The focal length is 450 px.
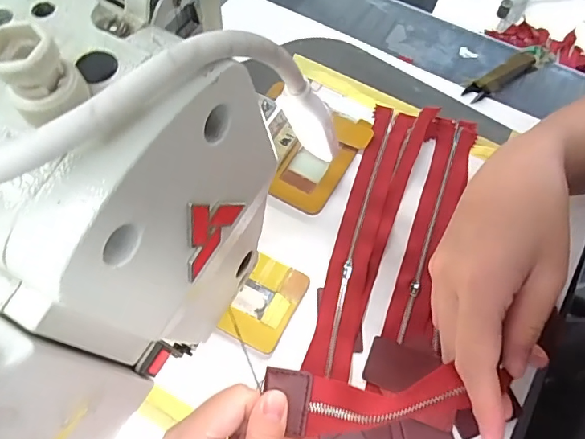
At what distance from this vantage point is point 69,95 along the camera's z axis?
0.122 meters

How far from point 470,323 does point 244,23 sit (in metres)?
0.479

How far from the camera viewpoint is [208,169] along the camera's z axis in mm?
159

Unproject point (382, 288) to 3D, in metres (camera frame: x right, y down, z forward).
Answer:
(0.074, 0.057, 0.372)

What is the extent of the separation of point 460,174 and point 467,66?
0.135 metres

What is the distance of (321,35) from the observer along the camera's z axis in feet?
1.658

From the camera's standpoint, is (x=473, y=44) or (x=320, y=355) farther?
(x=473, y=44)

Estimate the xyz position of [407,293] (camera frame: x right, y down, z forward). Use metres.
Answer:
(0.094, 0.061, 0.371)

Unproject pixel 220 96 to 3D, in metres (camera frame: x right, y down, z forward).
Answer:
(-0.023, -0.040, 0.146)

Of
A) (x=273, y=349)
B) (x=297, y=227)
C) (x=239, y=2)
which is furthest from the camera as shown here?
(x=239, y=2)

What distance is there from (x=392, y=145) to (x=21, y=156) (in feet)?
1.203

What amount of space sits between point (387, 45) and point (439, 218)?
21.1 centimetres

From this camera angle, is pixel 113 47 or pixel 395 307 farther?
pixel 395 307

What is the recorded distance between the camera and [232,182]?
177 mm

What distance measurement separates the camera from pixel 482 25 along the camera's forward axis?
3.455ft

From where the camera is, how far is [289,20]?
1.720 feet

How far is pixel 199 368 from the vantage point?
349 millimetres

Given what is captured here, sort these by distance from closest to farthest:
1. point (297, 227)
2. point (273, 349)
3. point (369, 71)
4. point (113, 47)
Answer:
point (113, 47) → point (273, 349) → point (297, 227) → point (369, 71)

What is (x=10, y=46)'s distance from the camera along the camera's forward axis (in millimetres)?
116

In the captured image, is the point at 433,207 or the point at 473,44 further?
the point at 473,44

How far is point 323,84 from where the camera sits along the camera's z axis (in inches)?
18.25

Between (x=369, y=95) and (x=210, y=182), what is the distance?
33.3cm

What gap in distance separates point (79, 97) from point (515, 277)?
197mm
